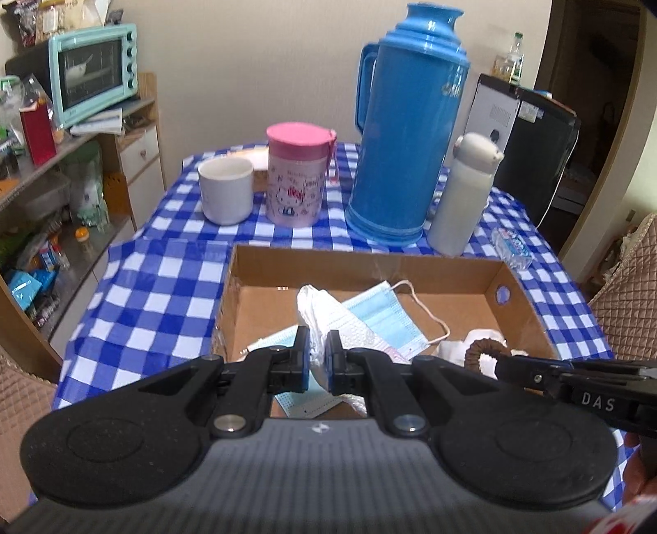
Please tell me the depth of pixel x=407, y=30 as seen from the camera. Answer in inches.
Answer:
11.3 in
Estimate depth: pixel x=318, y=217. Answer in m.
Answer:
0.480 m
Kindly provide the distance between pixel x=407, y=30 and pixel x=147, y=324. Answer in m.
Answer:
0.462 m
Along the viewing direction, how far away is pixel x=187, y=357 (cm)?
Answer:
27.3 cm
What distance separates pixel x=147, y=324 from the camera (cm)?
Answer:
29.4 cm
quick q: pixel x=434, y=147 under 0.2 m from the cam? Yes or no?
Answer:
no
